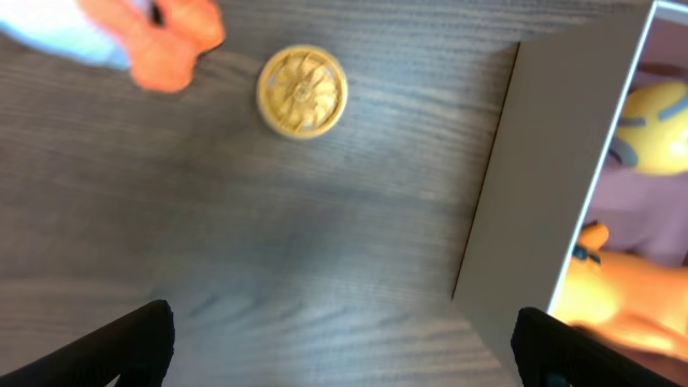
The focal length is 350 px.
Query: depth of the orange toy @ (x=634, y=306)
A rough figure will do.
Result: approximately 8 in
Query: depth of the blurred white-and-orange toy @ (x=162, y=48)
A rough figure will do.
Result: approximately 6 in
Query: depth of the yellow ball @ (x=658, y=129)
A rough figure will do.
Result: approximately 8 in
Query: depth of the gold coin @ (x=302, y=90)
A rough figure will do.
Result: approximately 8 in
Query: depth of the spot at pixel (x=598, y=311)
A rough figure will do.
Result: approximately 8 in
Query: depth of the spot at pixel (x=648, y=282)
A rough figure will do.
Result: approximately 9 in
